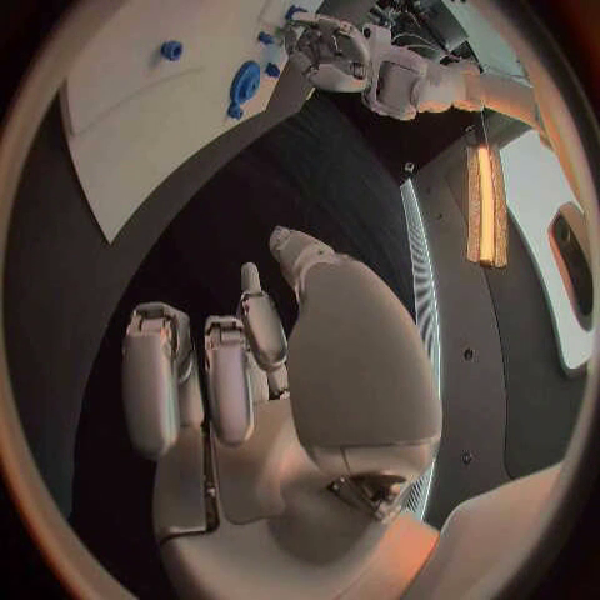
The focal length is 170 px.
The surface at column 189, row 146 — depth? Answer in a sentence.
The surface at column 189, row 146 has a depth from the camera of 16.9 cm.
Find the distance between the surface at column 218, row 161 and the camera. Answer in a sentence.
The surface at column 218, row 161 sits 28.4 cm from the camera.
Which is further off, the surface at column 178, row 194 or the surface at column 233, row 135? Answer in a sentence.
Of the pair the surface at column 178, row 194 and the surface at column 233, row 135, the one farther out is the surface at column 233, row 135.
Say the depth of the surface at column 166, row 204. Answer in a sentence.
The distance between the lens and the surface at column 166, row 204 is 20.1 cm.
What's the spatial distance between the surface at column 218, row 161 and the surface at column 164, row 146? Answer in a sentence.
The real-world distance between the surface at column 218, row 161 and the surface at column 164, row 146 is approximately 18.5 cm.
